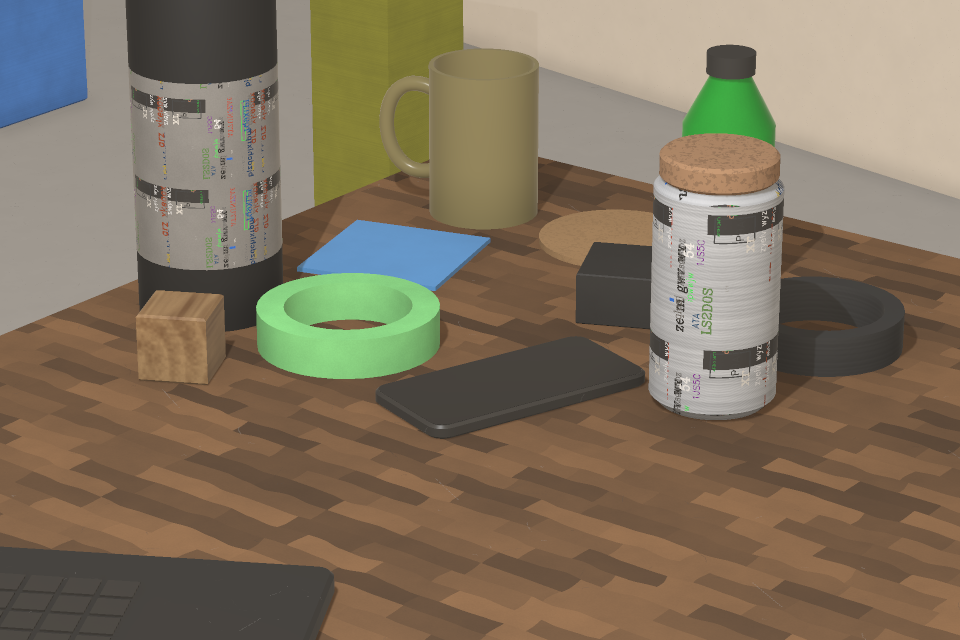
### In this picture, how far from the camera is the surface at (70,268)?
~4.31 meters

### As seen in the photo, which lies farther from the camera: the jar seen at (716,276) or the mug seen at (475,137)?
The mug

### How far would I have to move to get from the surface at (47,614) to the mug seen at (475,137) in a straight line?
~0.60 meters

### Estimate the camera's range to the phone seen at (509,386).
~1.64 meters

